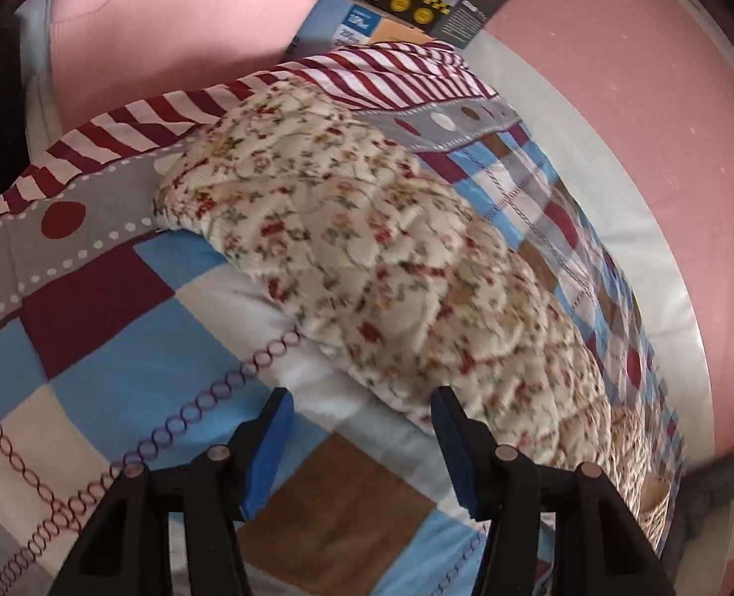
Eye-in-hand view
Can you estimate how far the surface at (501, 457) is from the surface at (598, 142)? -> 65.2 cm
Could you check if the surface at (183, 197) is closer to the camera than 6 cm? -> no
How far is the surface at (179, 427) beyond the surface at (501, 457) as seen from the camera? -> 2.1 cm
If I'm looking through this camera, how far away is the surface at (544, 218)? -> 34.2 cm
